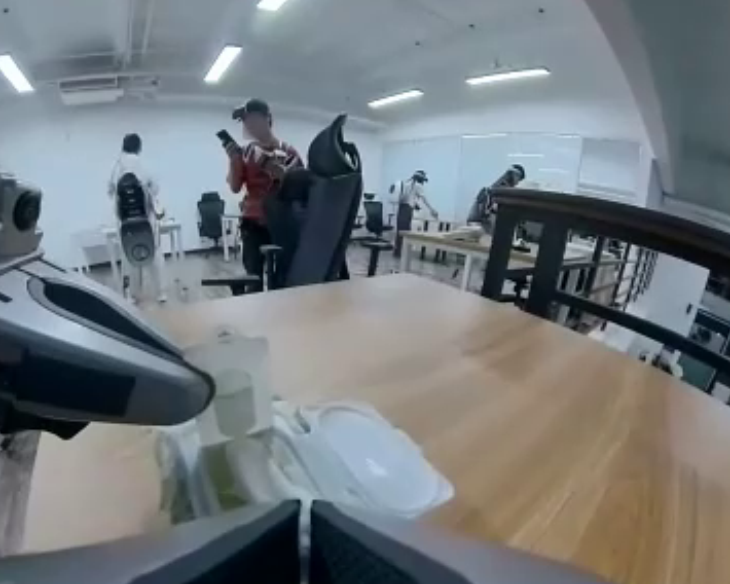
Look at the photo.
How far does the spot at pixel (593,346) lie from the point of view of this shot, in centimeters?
Approx. 52.5 centimeters

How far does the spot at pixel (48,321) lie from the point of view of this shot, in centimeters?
Approx. 7.1 centimeters

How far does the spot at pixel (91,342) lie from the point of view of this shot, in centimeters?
Approx. 7.9 centimeters

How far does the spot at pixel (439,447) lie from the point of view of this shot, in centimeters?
Approx. 25.0 centimeters

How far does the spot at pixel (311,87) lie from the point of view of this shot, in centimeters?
Approx. 539.1 centimeters

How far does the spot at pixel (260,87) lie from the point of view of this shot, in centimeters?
Approx. 497.2 centimeters

